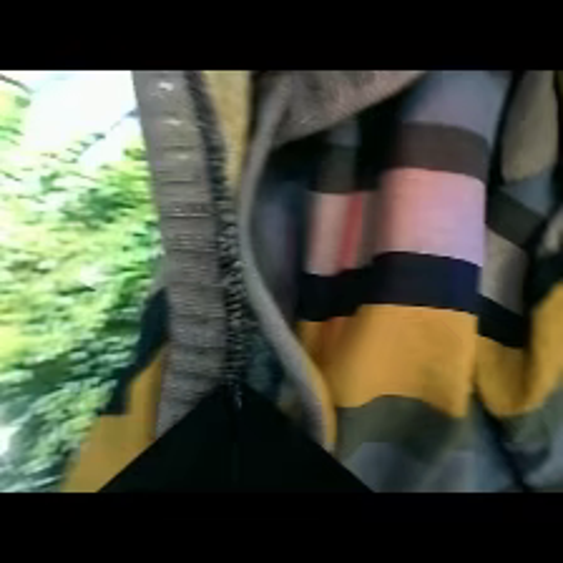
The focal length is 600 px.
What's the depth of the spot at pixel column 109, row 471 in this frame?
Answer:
about 14.0 cm
